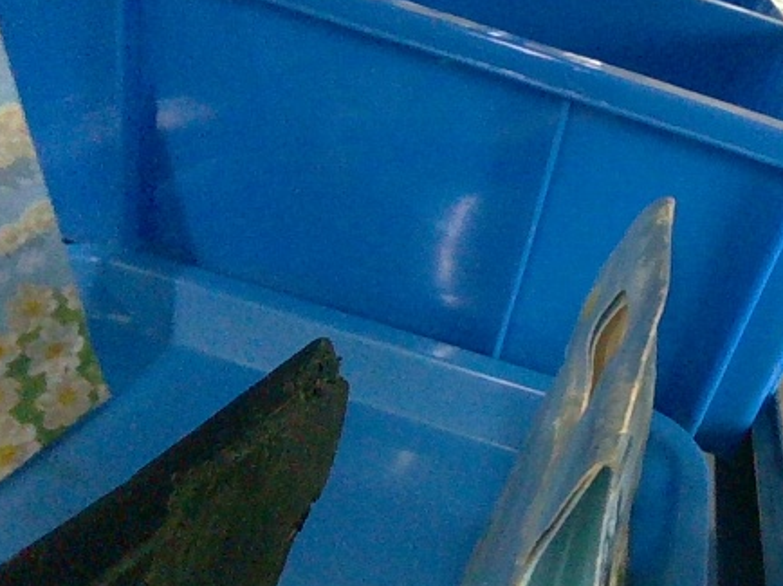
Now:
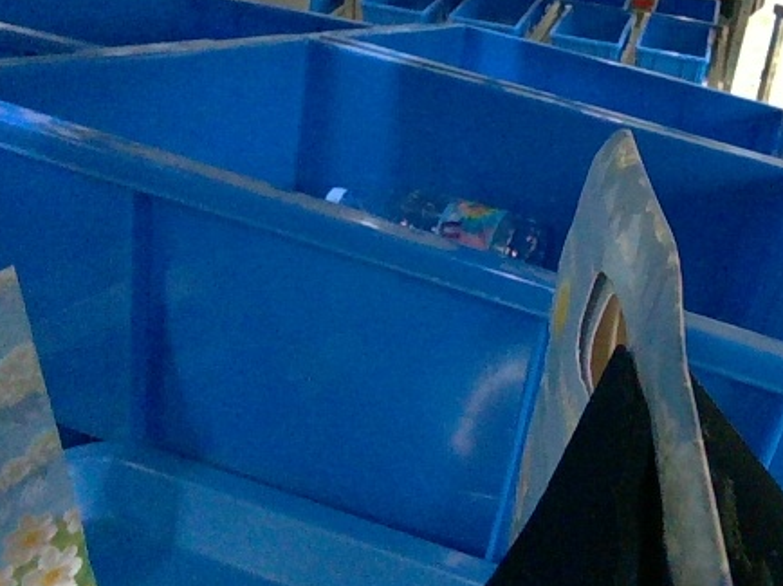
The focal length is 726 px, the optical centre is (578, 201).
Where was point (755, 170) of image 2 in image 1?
[743, 25]
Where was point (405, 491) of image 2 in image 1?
[408, 290]
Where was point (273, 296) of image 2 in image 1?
[273, 81]
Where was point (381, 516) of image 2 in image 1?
[383, 317]
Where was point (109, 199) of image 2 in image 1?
out of view
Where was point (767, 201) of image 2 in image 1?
[752, 58]
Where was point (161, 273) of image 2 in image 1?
[149, 56]
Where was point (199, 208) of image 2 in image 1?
out of view
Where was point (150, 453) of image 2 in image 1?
[139, 256]
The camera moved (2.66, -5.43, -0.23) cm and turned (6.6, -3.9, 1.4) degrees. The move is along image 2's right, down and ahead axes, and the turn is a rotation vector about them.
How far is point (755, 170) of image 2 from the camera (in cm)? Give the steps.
Same point in image 1: (743, 25)
Lens distortion: small
With the camera's turn undone = (743, 25) rotated by (-6.6, 3.9, -1.4) degrees = (788, 105)
Disparity in y = 105 − 170 = -65 px
Pixels from centre = 105 − 201 = -96 px
Depth = (focal length × move down − pixels from centre × move ahead) ÷ disparity = (726 × (-5.43) − (-96) × (-0.23)) ÷ (-65) = (-3942.18 − 22.08) ÷ (-65) = -3964.26 ÷ (-65) = 61.0 cm
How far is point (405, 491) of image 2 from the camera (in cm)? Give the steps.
Same point in image 1: (408, 290)
Lens distortion: small
With the camera's turn undone = (408, 290) rotated by (-6.6, 3.9, -1.4) degrees = (460, 378)
Disparity in y = 378 − 491 = -113 px
Pixels from centre = 378 − 201 = 177 px
Depth = (focal length × move down − pixels from centre × move ahead) ÷ disparity = (726 × (-5.43) − 177 × (-0.23)) ÷ (-113) = (-3942.18 − (-40.71)) ÷ (-113) = -3901.47 ÷ (-113) = 34.5 cm
